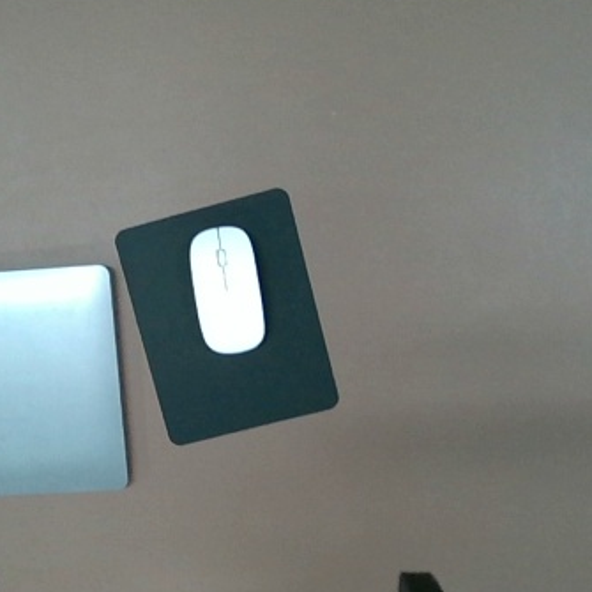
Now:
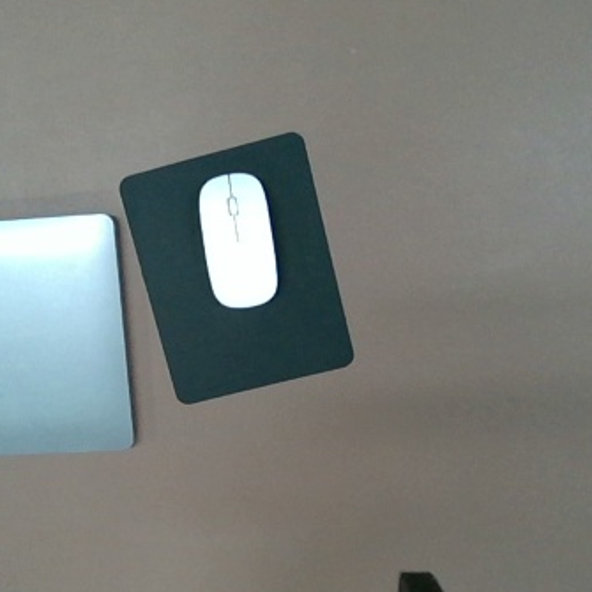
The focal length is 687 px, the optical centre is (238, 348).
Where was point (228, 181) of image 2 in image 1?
[217, 234]
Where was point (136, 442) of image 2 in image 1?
[131, 482]
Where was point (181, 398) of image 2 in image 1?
[173, 439]
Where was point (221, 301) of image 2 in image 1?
[211, 347]
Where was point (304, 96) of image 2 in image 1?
[289, 155]
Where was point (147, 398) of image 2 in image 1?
[141, 439]
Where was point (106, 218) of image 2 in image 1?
[103, 269]
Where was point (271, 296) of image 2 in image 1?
[258, 341]
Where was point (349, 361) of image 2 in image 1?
[334, 403]
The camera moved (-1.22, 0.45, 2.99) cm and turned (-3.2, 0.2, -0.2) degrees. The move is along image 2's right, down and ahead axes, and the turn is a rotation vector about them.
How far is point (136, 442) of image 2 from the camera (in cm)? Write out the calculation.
Match in image 1: (131, 482)
Lens distortion: small
Corrected for the turn = (131, 482) rotated by (3.2, -0.2, 0.2) degrees = (129, 442)
Parallax in x = 129 - 136 = -7 px, too small to triangulate
Depth by eye ≈ 63.3 cm
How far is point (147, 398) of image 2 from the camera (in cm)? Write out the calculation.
Match in image 1: (141, 439)
Lens distortion: small
Corrected for the turn = (141, 439) rotated by (3.2, -0.2, 0.2) degrees = (139, 400)
Parallax in x = 139 - 147 = -8 px, too small to triangulate
Depth by eye ≈ 62.6 cm
